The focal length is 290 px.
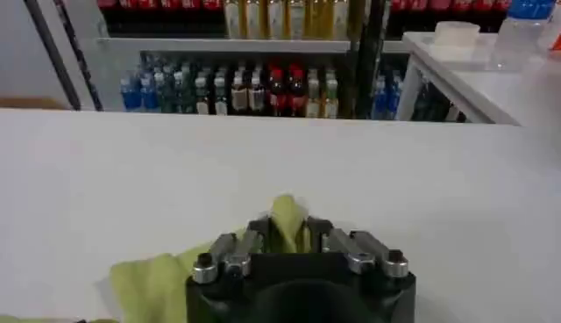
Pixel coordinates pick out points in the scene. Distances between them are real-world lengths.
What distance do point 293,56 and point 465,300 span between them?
3.380 ft

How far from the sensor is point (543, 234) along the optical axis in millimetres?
198

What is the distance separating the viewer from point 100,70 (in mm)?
1119

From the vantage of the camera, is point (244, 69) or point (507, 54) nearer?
point (507, 54)

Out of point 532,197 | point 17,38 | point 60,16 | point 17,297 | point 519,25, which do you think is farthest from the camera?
point 17,38

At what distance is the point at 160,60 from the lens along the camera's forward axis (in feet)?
3.562

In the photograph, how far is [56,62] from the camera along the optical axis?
1704mm

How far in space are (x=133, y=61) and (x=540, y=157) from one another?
1.226 meters

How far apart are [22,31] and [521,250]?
2.297 metres

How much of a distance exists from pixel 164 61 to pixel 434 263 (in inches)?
45.30

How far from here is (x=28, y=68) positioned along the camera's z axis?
1.740 meters

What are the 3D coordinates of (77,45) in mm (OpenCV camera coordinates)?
(-698, -411, 970)

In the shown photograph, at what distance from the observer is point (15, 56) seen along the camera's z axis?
67.06 inches

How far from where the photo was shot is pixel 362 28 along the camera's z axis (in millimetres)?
906

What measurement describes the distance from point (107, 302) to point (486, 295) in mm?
214

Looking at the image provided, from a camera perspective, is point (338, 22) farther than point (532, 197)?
Yes

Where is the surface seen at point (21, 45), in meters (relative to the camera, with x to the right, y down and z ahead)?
(-1.512, -0.700, 1.659)

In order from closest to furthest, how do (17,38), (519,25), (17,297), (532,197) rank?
(17,297)
(532,197)
(519,25)
(17,38)

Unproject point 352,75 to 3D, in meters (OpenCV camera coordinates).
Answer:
(0.243, -0.320, 1.022)

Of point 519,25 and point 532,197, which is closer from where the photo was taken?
point 532,197

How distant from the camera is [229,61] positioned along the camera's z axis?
1.087 meters

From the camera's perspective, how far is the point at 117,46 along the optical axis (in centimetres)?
106.3

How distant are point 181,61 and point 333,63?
1.875 ft
